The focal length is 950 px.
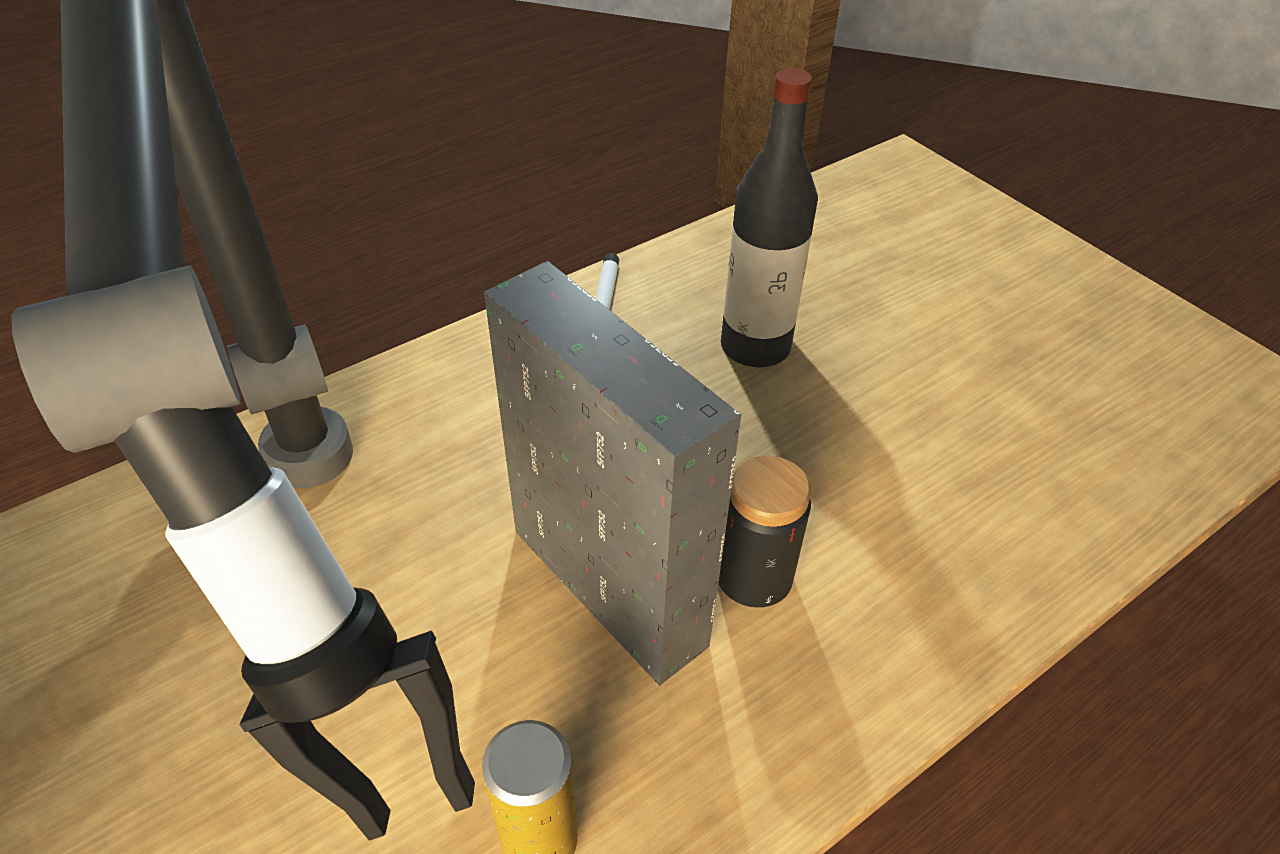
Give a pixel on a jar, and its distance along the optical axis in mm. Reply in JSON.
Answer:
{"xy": [764, 530], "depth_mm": 716}

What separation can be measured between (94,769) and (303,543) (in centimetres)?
41.9

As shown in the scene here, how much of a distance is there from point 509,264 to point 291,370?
1.360 m

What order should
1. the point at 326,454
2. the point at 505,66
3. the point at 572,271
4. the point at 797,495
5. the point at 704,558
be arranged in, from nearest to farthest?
1. the point at 704,558
2. the point at 797,495
3. the point at 326,454
4. the point at 572,271
5. the point at 505,66

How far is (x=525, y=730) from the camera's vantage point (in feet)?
1.900

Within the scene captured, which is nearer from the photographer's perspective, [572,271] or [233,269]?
[233,269]

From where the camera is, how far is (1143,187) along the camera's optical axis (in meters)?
2.366

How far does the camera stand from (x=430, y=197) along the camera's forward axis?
2.286m

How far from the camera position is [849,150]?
96.91 inches

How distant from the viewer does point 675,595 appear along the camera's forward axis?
0.663 m

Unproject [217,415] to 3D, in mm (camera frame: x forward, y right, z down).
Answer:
(397, -176, -5)

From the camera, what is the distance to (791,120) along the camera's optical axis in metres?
0.815

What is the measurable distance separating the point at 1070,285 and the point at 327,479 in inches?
33.15

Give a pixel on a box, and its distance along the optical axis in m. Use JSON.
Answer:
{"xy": [613, 465], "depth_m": 0.616}

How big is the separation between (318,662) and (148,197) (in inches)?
8.60

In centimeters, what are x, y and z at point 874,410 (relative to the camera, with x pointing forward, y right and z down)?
(95.6, 23.6, -1.7)

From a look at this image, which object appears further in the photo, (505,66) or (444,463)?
(505,66)

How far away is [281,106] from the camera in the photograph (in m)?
2.566

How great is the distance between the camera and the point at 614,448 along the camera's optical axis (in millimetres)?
603
